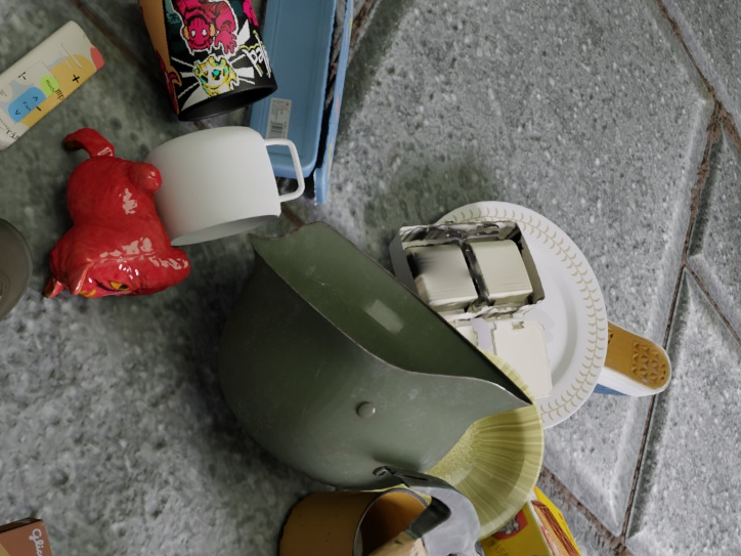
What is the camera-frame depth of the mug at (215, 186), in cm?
70.5
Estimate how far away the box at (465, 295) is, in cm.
91.1
